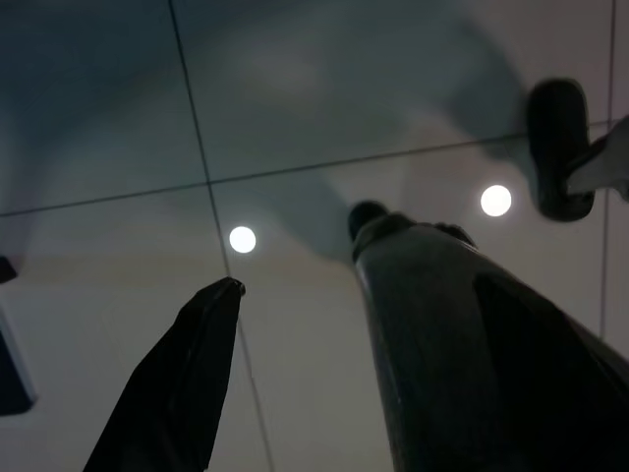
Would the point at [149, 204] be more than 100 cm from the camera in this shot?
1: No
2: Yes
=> 1
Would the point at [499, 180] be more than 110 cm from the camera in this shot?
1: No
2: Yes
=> 1
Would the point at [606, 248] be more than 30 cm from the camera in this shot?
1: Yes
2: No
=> 1
